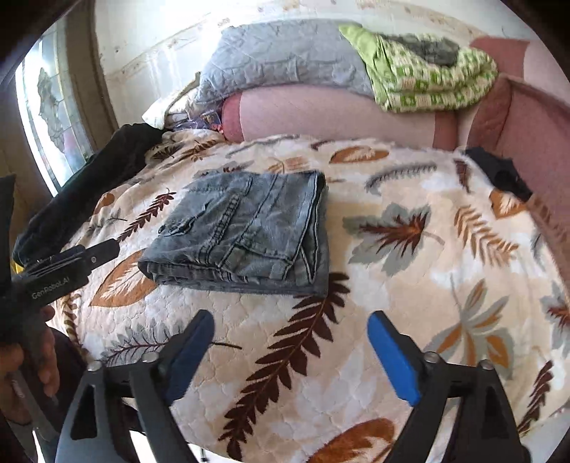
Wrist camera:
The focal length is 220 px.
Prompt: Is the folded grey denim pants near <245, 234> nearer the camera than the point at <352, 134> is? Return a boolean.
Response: true

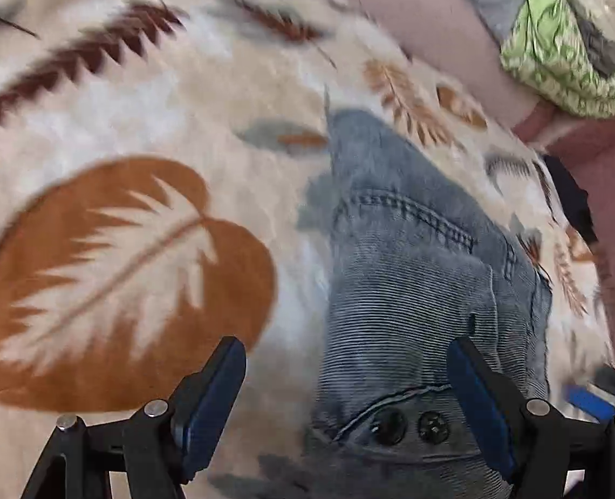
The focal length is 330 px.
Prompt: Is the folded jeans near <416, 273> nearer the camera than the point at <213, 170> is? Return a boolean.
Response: true

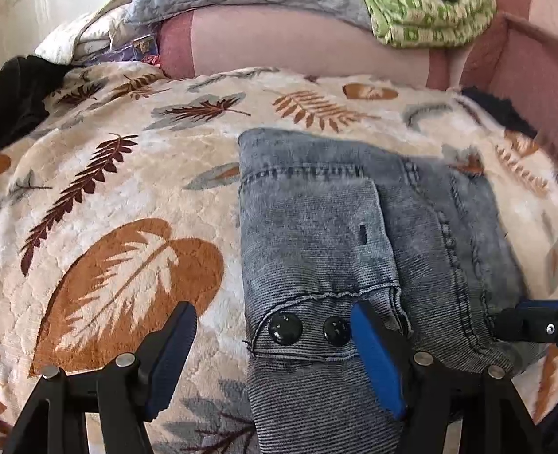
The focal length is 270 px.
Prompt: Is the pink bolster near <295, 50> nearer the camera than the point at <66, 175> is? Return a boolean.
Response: false

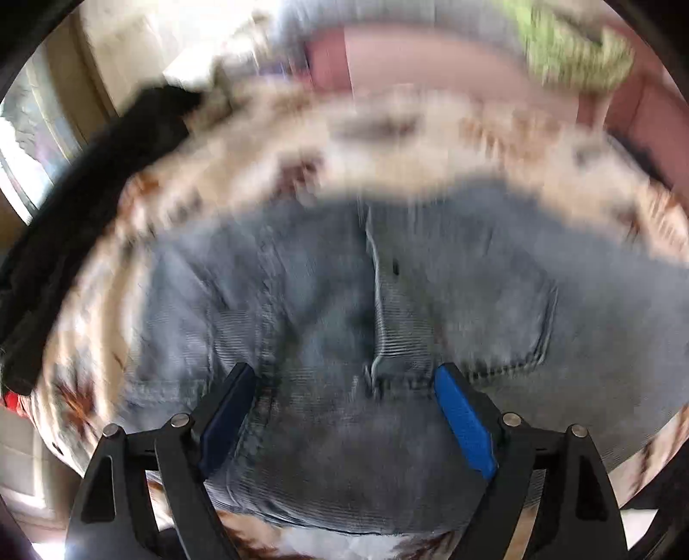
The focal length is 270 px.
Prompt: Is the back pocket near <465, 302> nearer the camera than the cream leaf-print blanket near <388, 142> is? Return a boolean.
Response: true

